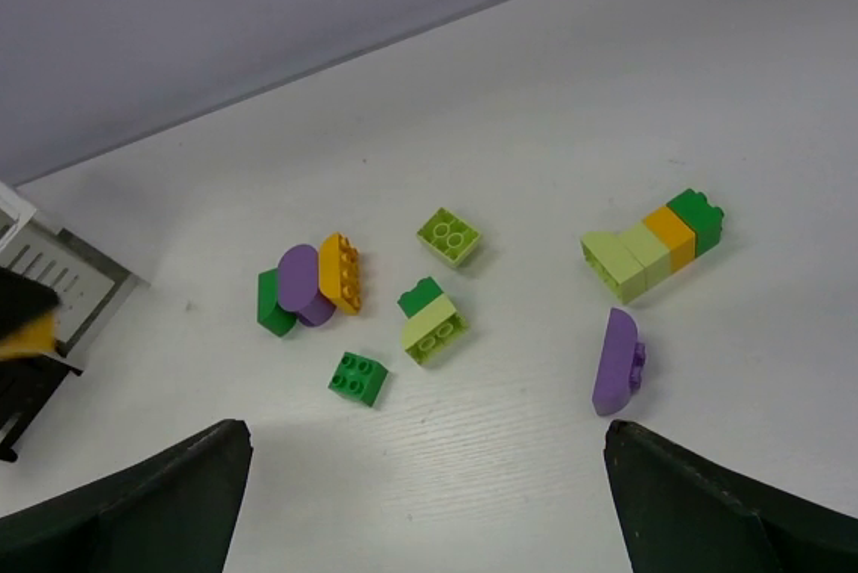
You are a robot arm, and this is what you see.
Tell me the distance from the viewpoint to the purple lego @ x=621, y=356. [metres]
~0.360 m.
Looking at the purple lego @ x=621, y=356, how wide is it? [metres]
~0.025 m.
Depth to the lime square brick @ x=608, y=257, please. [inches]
~15.3 in.
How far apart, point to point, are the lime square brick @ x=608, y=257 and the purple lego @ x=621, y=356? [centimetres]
~7.0 cm.
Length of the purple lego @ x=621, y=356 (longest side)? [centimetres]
~6.0 cm.
